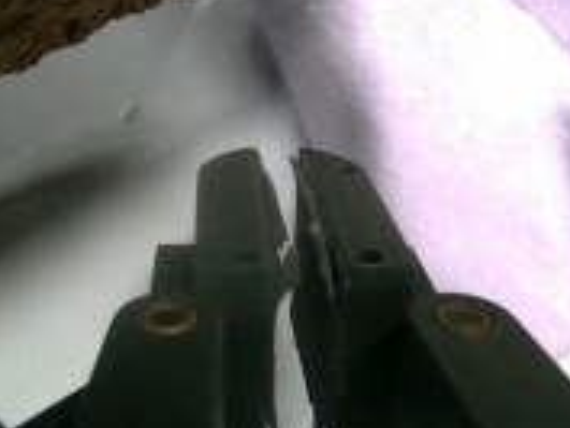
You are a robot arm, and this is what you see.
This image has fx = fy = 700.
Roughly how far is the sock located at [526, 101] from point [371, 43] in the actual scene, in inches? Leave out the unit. 1.1
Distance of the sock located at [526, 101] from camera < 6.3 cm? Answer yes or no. No
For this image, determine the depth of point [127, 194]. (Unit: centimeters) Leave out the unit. 11.4
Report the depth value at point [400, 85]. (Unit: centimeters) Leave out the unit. 10.3
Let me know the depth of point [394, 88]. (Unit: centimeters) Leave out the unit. 10.3
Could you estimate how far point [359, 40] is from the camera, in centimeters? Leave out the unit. 10.1
